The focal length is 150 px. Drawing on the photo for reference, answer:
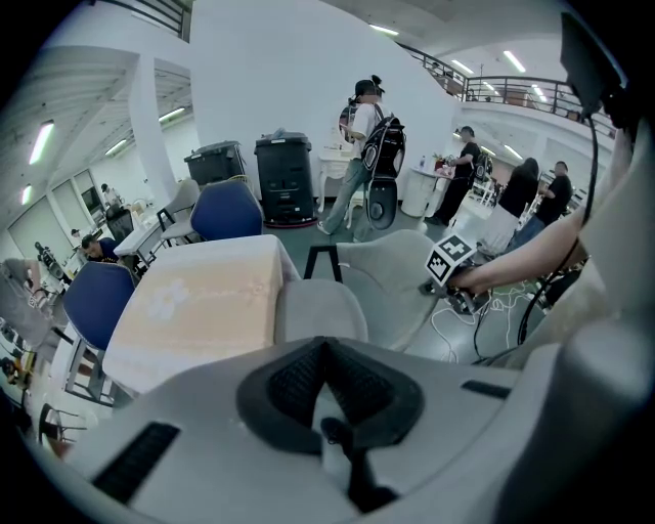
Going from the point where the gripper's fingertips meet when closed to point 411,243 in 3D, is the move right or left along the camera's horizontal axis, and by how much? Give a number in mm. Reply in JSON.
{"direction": "right", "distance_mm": 278}

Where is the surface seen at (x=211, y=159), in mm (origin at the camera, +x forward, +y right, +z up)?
(1223, -1190, 1087)

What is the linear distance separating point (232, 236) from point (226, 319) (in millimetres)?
669

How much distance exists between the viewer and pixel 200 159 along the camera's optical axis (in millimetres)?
1178

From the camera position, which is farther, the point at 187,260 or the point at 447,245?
the point at 187,260

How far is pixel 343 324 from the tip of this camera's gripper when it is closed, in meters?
0.525

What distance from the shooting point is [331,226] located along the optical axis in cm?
172.9

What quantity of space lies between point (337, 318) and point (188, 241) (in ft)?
6.255

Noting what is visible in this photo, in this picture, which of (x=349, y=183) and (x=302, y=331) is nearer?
(x=302, y=331)

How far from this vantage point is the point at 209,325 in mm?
337

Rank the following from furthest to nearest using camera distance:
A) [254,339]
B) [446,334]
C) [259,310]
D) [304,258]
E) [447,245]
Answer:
[304,258], [446,334], [259,310], [254,339], [447,245]

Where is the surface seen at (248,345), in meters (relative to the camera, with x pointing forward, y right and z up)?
(0.312, -0.178, -0.194)

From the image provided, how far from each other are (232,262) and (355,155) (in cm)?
122.0

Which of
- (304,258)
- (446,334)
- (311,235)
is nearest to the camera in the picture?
(446,334)

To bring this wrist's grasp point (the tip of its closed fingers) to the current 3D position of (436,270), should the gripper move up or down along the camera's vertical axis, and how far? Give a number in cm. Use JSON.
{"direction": "up", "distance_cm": 3.5}

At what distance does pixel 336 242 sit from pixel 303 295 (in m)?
1.117

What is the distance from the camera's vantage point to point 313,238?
5.692ft

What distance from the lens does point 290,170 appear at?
1460mm

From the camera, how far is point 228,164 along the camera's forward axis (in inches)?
53.95

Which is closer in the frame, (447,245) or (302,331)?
(447,245)

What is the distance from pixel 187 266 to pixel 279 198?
4.475 feet

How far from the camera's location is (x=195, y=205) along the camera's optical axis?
28.40 inches

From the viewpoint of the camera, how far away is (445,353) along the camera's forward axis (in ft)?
2.749

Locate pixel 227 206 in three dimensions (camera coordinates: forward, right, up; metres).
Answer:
(0.787, -0.566, 0.328)

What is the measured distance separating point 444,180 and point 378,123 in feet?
6.518

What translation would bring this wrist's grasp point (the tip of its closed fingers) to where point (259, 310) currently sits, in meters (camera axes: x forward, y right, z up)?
(0.273, -0.181, -0.076)

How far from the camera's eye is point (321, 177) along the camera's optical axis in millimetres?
1882
